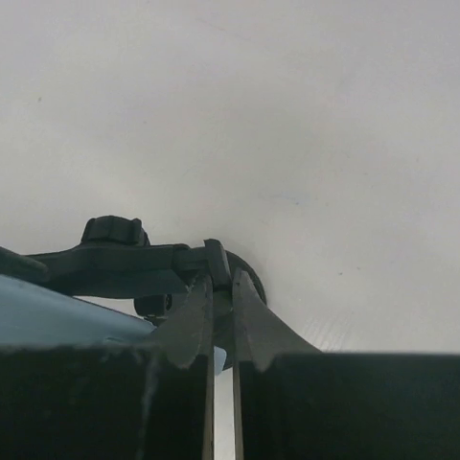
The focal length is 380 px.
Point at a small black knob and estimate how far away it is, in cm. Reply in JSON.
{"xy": [107, 229], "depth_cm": 15.7}
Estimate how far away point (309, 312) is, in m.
0.331
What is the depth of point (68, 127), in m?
0.410
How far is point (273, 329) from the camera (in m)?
0.089
